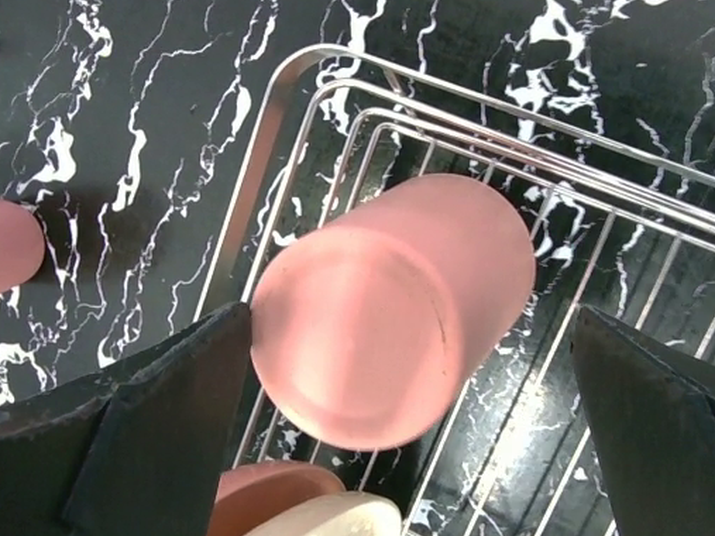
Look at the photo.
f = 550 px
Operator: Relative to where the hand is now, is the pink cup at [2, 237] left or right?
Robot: left
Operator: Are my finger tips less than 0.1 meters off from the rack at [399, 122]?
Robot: no
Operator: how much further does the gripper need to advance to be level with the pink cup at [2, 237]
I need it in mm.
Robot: 128
